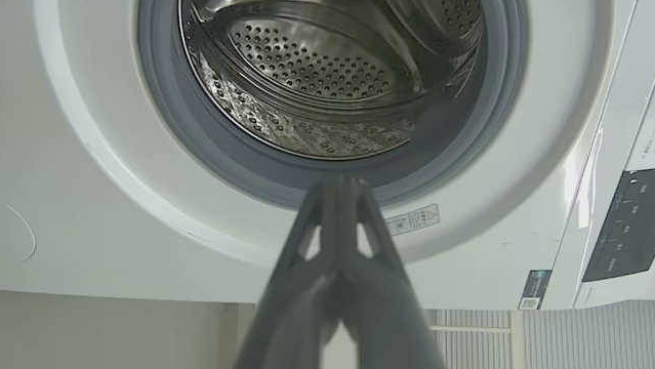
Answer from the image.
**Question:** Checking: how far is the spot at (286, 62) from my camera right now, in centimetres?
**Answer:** 50.7 cm.

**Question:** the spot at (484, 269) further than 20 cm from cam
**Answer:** Yes

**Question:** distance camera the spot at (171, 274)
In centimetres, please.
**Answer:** Depth: 60.0 cm.

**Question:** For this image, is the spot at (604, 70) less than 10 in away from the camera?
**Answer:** No

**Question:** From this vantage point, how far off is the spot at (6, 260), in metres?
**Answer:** The camera is 0.615 m from the spot at (6, 260).

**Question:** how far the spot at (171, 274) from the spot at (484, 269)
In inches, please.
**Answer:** I get 14.2 in.

